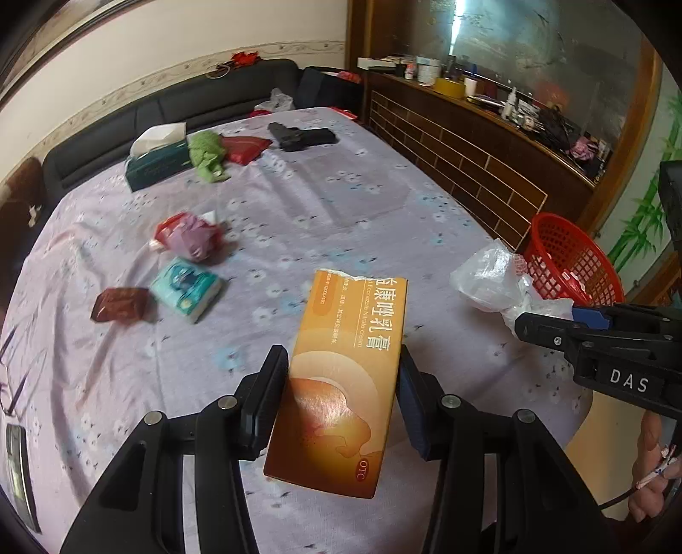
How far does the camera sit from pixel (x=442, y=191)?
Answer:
37.7cm
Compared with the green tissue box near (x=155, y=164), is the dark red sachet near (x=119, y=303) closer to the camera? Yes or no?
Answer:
yes
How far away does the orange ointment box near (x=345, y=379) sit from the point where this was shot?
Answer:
9.9cm
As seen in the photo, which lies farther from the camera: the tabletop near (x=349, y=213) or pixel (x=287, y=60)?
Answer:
pixel (x=287, y=60)
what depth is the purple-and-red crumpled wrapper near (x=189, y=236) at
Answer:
23.9cm
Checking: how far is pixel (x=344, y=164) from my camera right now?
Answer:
42.1cm
